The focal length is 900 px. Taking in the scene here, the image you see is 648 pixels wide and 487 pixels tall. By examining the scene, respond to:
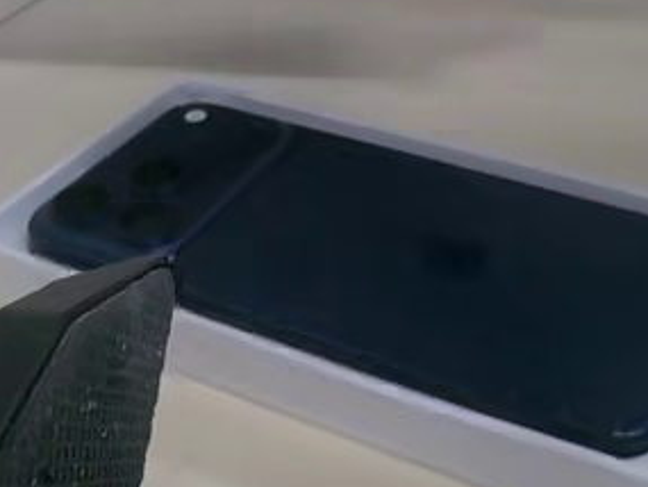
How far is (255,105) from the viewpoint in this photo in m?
0.270

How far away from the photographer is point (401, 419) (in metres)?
0.183

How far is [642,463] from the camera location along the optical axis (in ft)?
0.549

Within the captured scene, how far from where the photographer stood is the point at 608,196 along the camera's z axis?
0.228 meters

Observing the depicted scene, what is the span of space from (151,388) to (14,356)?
0.088 feet

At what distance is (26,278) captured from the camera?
0.220m

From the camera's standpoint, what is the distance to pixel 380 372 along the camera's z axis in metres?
0.186

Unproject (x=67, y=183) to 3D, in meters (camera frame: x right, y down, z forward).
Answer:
(-0.068, -0.016, 0.245)

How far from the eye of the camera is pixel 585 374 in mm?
180

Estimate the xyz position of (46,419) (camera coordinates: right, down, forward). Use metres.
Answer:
(-0.021, 0.013, 0.070)

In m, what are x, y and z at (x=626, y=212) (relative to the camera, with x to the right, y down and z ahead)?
(0.078, -0.008, 0.226)

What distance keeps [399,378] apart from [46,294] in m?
0.109

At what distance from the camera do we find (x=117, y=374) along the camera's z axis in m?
0.087

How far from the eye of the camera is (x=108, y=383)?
0.277ft
